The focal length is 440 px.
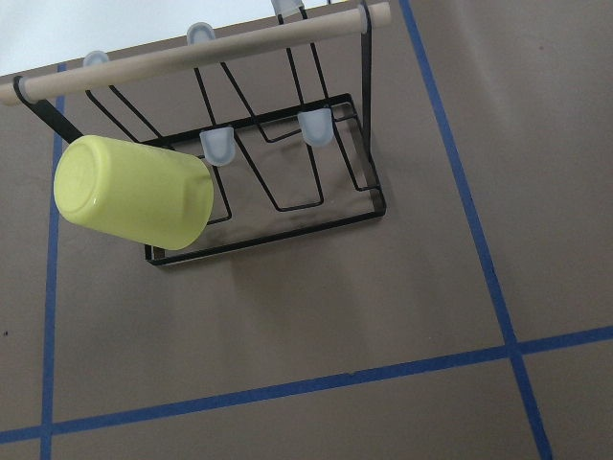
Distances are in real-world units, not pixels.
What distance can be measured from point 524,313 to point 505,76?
23.9 centimetres

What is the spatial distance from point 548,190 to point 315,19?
0.269 m

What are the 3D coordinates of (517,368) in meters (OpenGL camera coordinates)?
(0.171, -0.111, -0.360)

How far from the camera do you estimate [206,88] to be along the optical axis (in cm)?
48.7

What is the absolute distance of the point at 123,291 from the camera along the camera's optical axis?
41.9 centimetres

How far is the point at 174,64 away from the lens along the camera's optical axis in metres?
0.275

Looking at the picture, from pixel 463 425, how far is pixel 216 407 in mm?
201

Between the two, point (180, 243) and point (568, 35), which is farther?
point (568, 35)

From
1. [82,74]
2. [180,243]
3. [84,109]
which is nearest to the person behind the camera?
[82,74]

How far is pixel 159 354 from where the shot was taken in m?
0.396

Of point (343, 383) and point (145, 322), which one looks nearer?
point (343, 383)

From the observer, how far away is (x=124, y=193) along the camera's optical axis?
10.82 inches

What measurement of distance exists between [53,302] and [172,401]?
15.4cm

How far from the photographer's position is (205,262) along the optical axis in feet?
1.374

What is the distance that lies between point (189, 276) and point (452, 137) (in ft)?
0.936

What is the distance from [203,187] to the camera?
12.63 inches

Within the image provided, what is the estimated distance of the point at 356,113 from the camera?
44.6cm

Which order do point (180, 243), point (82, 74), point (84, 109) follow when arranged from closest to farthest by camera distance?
1. point (82, 74)
2. point (180, 243)
3. point (84, 109)

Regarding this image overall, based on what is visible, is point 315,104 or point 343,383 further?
point 315,104

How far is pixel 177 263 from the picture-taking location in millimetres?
421

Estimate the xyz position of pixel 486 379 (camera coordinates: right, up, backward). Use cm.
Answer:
(14.5, -12.0, -35.9)

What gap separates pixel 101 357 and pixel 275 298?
166 mm

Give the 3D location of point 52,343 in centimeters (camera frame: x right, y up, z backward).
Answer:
(-23.5, -10.3, -41.0)
